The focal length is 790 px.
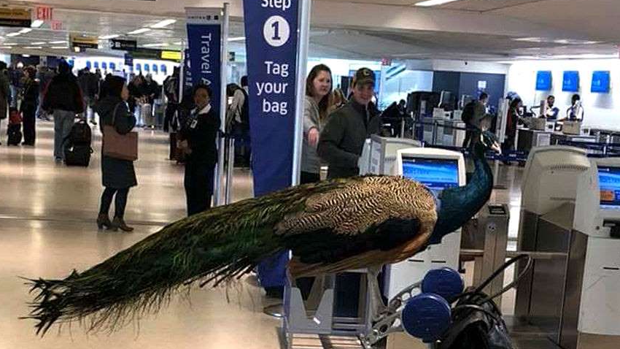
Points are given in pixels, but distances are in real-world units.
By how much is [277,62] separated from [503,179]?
10.7 metres

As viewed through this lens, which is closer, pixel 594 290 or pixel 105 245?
pixel 594 290

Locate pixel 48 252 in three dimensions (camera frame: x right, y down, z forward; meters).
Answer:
(-2.34, 0.70, 7.06)

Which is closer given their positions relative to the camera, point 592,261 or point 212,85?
point 592,261

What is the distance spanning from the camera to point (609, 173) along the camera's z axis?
4.44 metres

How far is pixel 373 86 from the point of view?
532 cm

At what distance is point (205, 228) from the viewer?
251 cm

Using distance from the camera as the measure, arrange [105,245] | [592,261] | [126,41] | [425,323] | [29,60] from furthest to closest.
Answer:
1. [29,60]
2. [126,41]
3. [105,245]
4. [592,261]
5. [425,323]

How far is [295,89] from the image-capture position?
5.01 m

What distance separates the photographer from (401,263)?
184 inches

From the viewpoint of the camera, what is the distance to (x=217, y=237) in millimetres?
2457

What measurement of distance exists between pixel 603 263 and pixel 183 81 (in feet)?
36.0

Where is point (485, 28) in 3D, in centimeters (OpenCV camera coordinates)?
(269, -224, 1210)

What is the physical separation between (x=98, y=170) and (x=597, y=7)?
25.5ft

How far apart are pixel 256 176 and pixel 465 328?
2965 millimetres

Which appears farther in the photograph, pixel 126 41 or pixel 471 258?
pixel 126 41

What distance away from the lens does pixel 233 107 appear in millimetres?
12198

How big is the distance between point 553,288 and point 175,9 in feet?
24.8

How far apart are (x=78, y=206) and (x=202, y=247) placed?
7.25 meters

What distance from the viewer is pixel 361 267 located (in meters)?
2.47

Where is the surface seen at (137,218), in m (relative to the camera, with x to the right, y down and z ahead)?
(-1.93, 0.49, 8.82)

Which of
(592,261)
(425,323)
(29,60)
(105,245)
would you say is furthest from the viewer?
(29,60)

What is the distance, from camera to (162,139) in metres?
19.9
